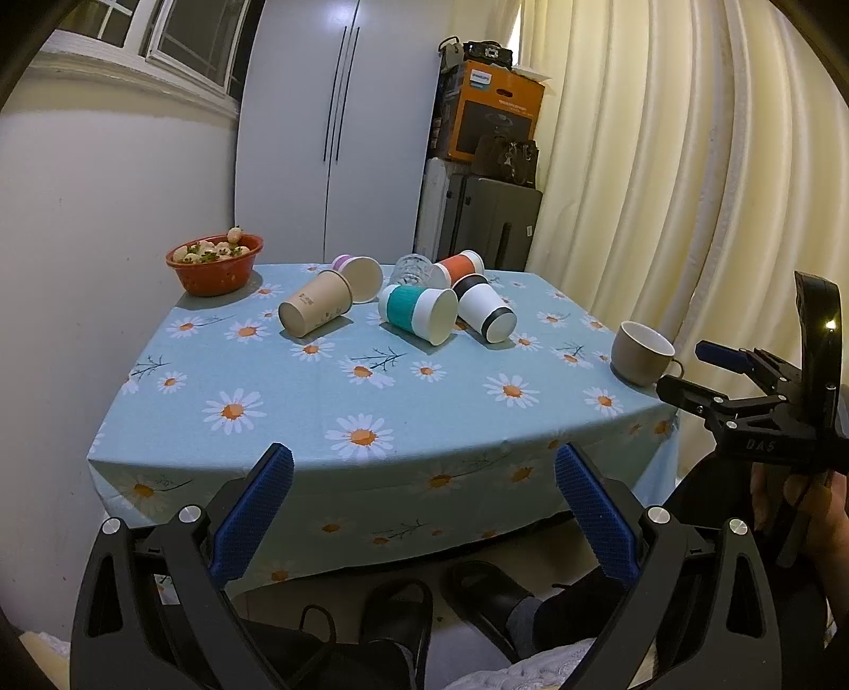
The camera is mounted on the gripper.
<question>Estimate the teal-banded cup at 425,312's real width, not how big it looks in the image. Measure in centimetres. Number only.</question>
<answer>6.2</answer>
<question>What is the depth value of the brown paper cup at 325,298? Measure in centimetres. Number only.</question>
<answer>40.1</answer>
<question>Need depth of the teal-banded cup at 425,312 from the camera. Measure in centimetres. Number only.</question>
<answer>39.7</answer>
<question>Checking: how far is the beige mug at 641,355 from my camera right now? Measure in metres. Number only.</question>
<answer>0.391</answer>
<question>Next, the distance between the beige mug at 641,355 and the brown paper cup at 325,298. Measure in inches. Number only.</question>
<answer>17.2</answer>
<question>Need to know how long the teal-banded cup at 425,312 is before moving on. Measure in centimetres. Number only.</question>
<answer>10.5</answer>
